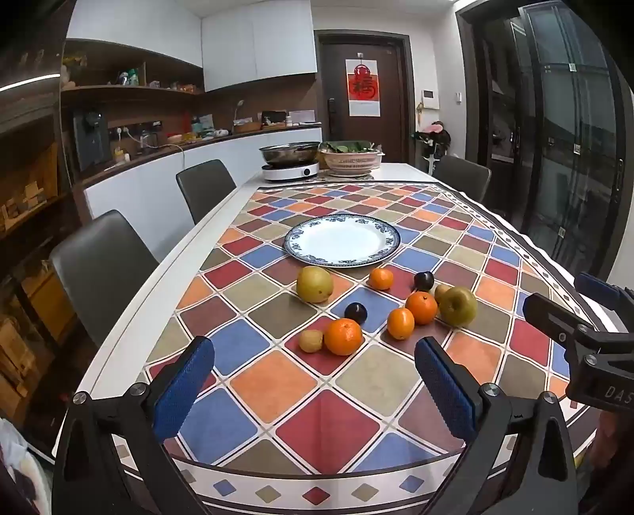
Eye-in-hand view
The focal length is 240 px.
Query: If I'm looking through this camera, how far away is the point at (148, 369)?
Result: 0.229 metres
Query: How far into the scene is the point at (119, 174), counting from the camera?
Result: 0.744 metres
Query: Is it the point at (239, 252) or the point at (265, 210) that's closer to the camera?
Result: The point at (239, 252)
